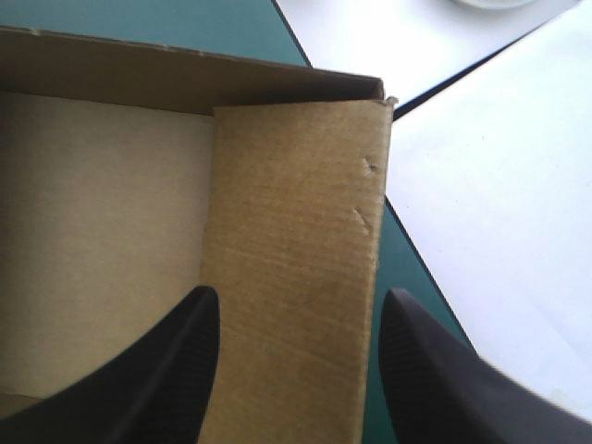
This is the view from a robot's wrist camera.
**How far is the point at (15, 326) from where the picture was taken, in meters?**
0.280m

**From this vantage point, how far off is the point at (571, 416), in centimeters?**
6.7cm

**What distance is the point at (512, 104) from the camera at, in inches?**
11.5in

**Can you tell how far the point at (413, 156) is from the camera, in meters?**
0.291m

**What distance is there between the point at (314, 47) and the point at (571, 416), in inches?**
10.1in

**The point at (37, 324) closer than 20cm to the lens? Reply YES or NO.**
NO

